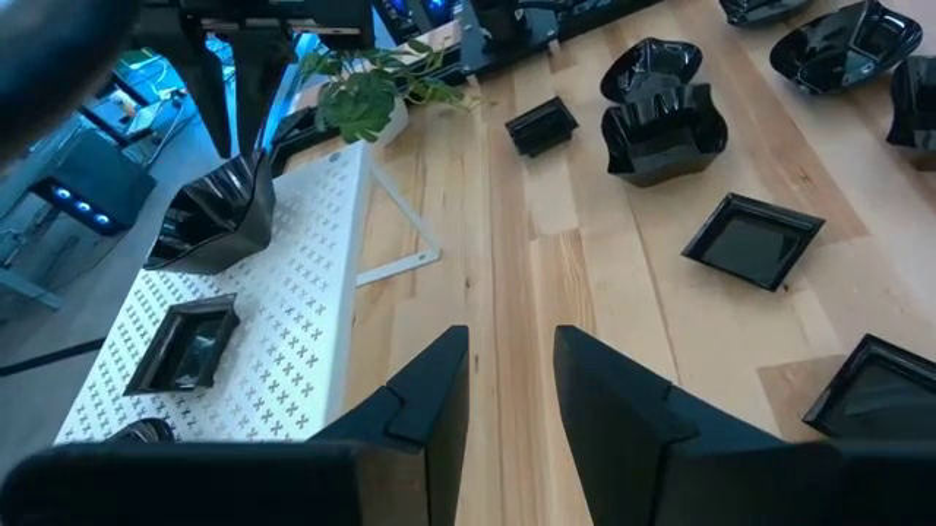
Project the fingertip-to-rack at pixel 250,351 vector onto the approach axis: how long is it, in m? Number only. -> 0.140
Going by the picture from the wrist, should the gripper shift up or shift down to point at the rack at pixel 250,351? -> down
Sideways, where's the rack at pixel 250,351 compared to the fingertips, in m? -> left: 0.136
